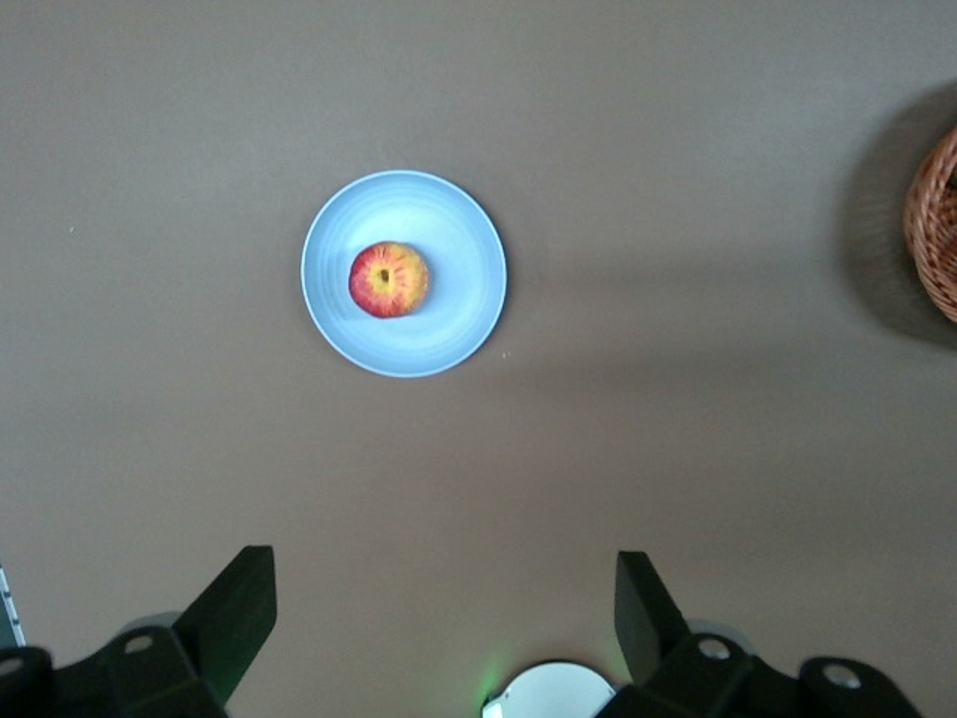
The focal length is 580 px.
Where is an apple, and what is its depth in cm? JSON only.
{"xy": [391, 272], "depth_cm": 52.2}
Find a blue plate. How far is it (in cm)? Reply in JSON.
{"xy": [413, 208], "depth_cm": 56.0}
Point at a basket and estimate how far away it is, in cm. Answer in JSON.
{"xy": [932, 198], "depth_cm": 49.7}
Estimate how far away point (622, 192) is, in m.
0.561
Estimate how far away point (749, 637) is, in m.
0.685
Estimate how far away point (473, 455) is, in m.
0.633
